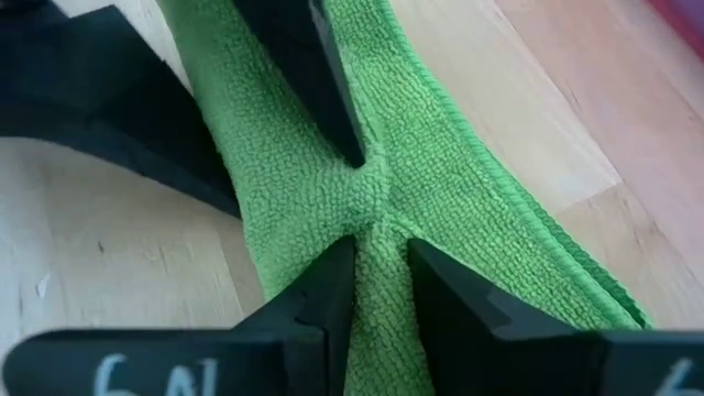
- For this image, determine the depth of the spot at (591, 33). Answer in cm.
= 12.8
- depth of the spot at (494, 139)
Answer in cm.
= 11.4
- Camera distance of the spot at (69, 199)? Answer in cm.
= 10.0
